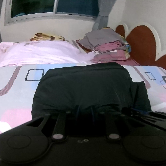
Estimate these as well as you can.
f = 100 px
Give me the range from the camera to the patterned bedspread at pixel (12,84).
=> 0.252 m
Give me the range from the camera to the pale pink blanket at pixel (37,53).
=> 0.431 m
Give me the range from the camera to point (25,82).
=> 0.272 m
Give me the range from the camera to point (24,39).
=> 1.122 m
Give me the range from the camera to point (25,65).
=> 0.346 m
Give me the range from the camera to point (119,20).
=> 1.283 m
